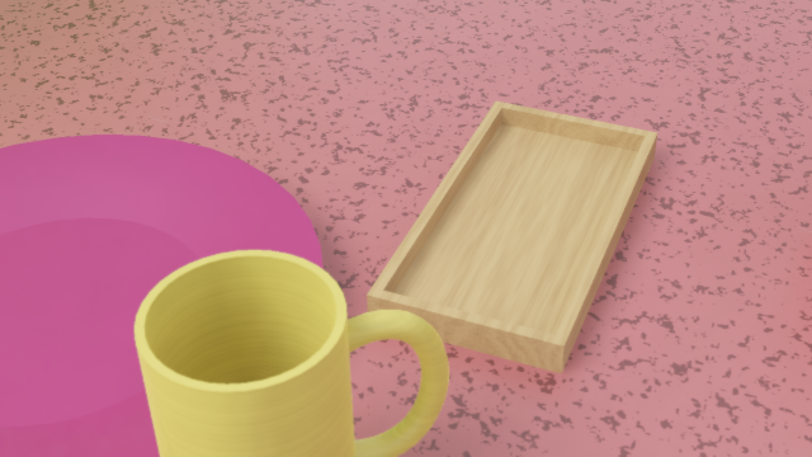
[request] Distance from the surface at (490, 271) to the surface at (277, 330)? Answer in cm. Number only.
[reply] 15.0
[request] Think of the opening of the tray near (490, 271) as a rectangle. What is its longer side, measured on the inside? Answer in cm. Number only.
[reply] 16.3
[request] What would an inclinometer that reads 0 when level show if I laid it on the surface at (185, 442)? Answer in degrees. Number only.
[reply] 90
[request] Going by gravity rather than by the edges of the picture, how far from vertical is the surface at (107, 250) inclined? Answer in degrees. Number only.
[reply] 90
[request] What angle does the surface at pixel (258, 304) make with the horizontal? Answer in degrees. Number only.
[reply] 90
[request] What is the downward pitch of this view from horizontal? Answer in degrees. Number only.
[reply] 37
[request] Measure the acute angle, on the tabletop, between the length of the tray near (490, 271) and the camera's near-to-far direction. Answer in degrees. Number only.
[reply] 23
